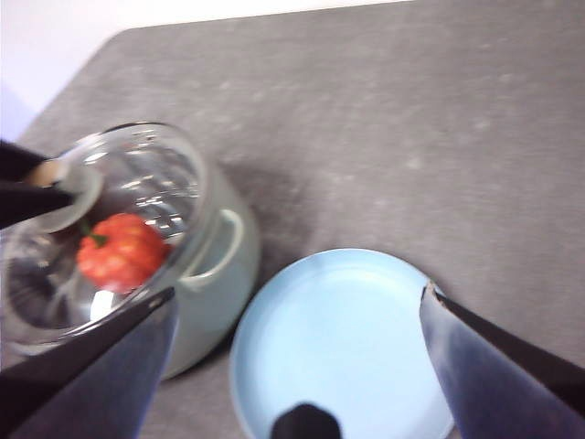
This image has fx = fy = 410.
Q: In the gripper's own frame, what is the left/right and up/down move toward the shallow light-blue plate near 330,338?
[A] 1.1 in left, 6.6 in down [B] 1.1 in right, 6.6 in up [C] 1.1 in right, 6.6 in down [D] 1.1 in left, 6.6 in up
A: C
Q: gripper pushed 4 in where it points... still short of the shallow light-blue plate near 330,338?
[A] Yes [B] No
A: A
